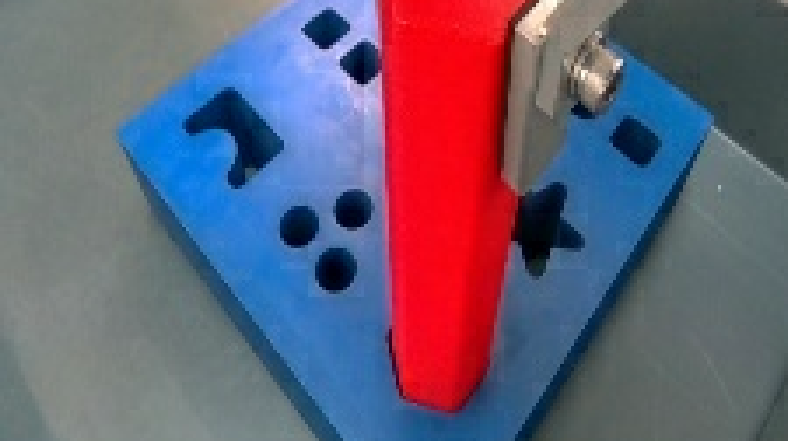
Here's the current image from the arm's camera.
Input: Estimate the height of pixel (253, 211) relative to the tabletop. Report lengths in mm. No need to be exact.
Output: 49mm
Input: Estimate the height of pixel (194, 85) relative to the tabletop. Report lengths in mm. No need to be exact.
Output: 50mm
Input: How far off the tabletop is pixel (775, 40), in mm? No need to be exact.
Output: 54mm
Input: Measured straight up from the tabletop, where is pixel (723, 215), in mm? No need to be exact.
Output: 0mm
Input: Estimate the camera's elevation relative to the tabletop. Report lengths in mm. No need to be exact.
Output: 258mm
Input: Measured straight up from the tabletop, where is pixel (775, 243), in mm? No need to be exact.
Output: 0mm
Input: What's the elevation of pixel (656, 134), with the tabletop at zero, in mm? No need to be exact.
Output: 49mm
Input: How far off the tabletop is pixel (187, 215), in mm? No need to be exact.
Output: 49mm
